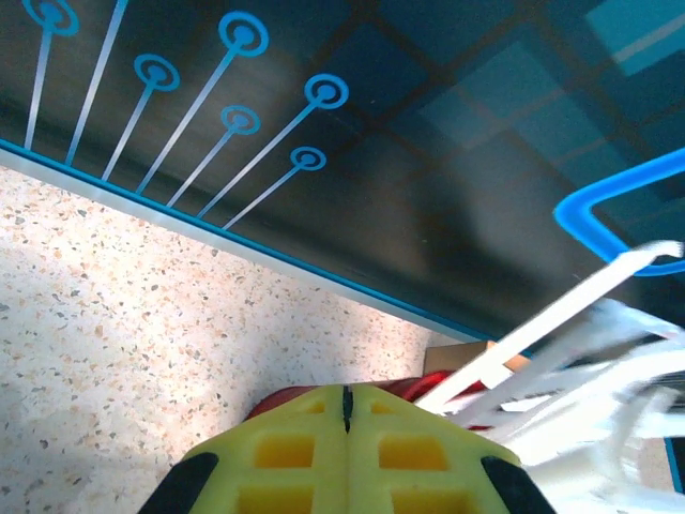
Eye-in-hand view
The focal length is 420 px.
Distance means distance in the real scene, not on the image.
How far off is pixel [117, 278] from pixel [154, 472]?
0.097 m

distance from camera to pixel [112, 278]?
0.212 m

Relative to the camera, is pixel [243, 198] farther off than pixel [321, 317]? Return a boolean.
False

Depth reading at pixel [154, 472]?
0.199 m

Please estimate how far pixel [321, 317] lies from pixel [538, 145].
0.173 m

